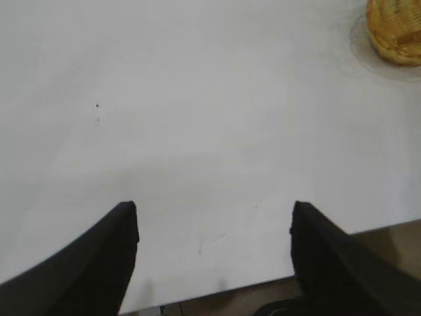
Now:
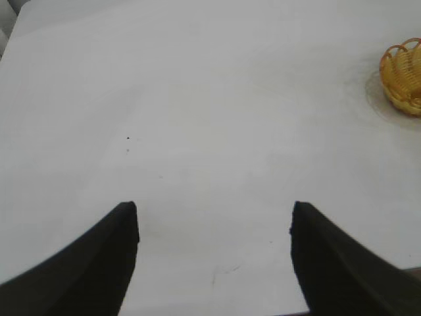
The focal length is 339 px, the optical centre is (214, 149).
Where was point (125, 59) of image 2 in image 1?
[86, 12]
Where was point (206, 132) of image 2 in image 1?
[182, 93]
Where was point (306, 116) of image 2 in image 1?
[288, 70]
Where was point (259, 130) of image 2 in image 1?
[239, 87]
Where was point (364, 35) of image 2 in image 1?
out of view
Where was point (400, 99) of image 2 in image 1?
[387, 47]
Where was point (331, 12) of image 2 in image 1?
out of view
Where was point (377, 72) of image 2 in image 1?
[362, 16]
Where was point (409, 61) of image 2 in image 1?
[396, 3]
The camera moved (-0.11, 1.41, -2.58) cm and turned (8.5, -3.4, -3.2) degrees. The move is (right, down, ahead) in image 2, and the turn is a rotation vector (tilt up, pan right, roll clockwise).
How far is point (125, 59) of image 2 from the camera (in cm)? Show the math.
Same point in image 1: (86, 12)
Lens distortion: small
With the camera's turn undone = (86, 12) rotated by (-8.5, 3.4, 3.2) degrees = (120, 64)
Disparity in x = 120 - 125 = -5 px, too small to triangulate
Depth ≈ 50.8 cm
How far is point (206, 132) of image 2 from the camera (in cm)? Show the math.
Same point in image 1: (182, 93)
Lens distortion: small
With the camera's turn undone = (182, 93) rotated by (-8.5, 3.4, 3.2) degrees = (204, 143)
Disparity in y = 143 - 132 = 11 px
Pixels from centre = 143 - 149 = -6 px
Depth = (focal length * move down - pixels from centre * move ahead) / disparity = (339 * 1.41 - (-6) * (-2.58)) / 11 = (477.99 - 15.48) / 11 = 462.51 / 11 = 42.0 cm
